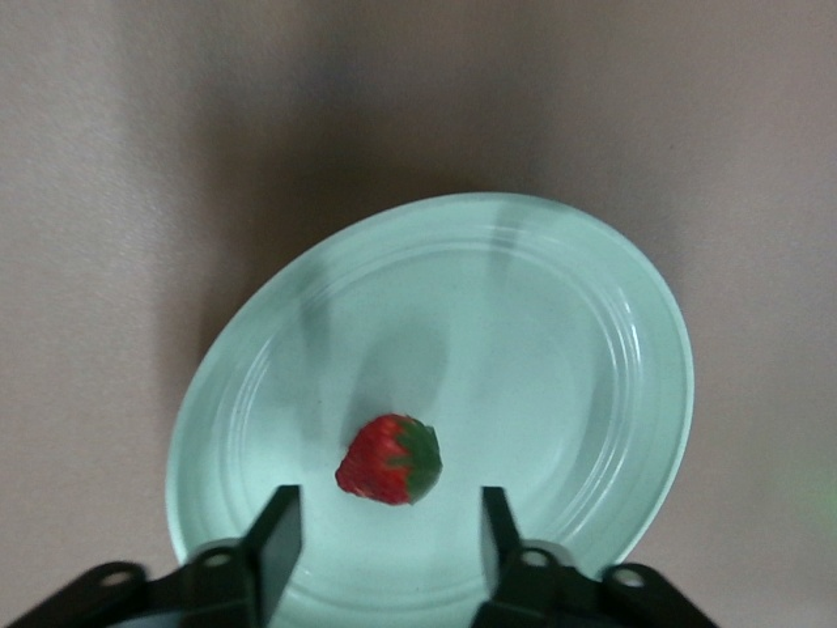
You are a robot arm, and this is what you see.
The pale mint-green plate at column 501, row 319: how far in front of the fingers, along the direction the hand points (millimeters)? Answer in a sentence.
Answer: Looking down the gripper's axis, the fingertips are behind the pale mint-green plate at column 501, row 319 by 34 millimeters.
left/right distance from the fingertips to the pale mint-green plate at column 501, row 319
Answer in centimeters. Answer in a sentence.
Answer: With respect to the gripper tips, the lateral displacement of the pale mint-green plate at column 501, row 319 is 4.0 centimeters to the right.
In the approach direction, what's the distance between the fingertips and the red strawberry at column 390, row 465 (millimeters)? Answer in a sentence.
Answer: The fingertips would come level with the red strawberry at column 390, row 465 after a forward move of 10 millimeters.
